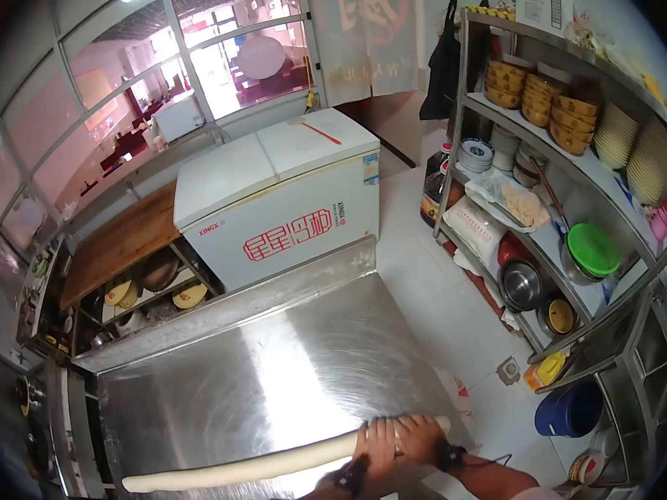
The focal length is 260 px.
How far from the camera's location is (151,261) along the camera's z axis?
1332 millimetres

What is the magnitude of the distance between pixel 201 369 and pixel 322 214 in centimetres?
101.1

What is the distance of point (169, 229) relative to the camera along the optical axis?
1142 millimetres

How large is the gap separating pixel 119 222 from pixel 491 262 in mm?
2303

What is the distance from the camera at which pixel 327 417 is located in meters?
0.524

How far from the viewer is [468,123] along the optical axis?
1.265m

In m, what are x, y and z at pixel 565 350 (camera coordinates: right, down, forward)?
(1.297, 0.547, 0.893)

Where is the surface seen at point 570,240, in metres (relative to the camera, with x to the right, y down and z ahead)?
(1.019, -0.050, 0.746)

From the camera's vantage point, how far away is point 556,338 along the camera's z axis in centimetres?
94.6

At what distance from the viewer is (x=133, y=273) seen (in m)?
1.314

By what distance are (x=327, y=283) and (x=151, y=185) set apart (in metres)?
1.519

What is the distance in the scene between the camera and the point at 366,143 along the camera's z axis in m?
1.175

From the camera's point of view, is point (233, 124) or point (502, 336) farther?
point (233, 124)

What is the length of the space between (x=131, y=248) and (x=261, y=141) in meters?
0.939

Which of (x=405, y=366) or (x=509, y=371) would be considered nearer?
(x=405, y=366)

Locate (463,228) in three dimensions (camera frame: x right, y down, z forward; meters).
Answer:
(0.825, -0.143, 1.476)

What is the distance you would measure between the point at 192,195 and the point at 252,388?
1.301 meters

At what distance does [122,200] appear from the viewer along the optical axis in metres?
1.244

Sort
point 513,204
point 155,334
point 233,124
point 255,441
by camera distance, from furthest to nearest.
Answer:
point 233,124 > point 513,204 > point 155,334 > point 255,441

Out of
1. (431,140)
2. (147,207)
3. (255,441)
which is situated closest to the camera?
(255,441)

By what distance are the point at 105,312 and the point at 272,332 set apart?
60.65 inches

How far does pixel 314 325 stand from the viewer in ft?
2.261
